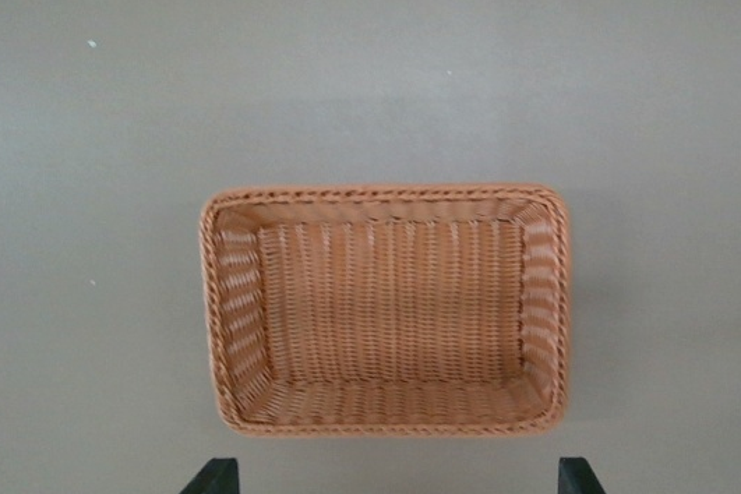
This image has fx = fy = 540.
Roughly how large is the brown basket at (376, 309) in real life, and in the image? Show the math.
Physical size ≈ 33.3 cm
Opposite edges: (208, 309), (567, 309)
Size in the image = 567 - 208 = 359 px
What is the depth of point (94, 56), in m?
0.53
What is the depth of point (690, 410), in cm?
57.6
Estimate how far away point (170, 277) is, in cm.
56.1
